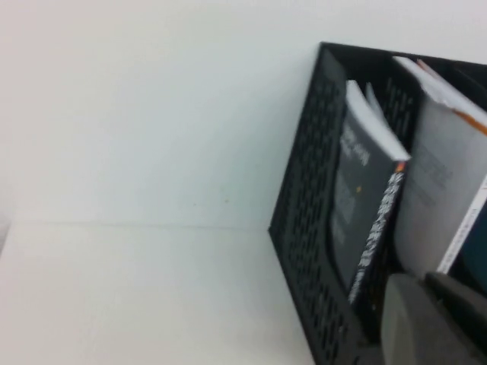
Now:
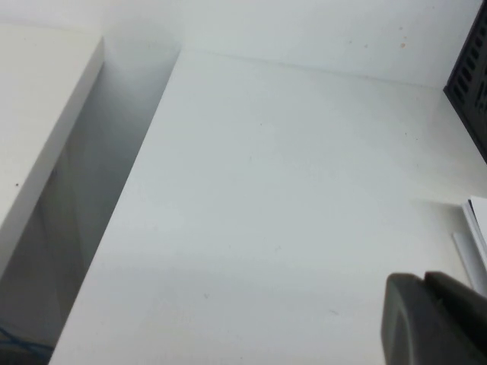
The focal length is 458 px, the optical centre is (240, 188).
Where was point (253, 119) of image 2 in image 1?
[85, 307]
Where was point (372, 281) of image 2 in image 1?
out of view
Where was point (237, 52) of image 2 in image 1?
[72, 219]
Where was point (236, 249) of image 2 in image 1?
out of view
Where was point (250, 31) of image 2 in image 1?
[83, 201]
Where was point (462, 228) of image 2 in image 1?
out of view
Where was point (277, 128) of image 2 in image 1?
[109, 315]
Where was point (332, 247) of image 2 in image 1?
out of view
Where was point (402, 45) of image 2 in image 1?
[225, 200]
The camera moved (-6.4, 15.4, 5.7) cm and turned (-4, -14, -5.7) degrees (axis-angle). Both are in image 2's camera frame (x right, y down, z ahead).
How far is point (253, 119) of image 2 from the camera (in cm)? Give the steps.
In image 1: (85, 307)
Lens distortion: small
With the camera's turn undone = (85, 307) rotated by (4, 14, 5.7) degrees = (195, 259)
Parallax in y = 259 - 119 = 140 px
Pixels from centre = 259 - 188 = 71 px
Depth = (focal length * move down - pixels from centre * move ahead) / parallax = (458 * 15.4 - 71 * 5.7) / 140 = (7053.2 - 404.7) / 140 = 6648.5 / 140 = 47.5 cm
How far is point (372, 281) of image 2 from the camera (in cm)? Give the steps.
In image 1: out of view, so can't triangulate
Depth ≈ 32.6 cm
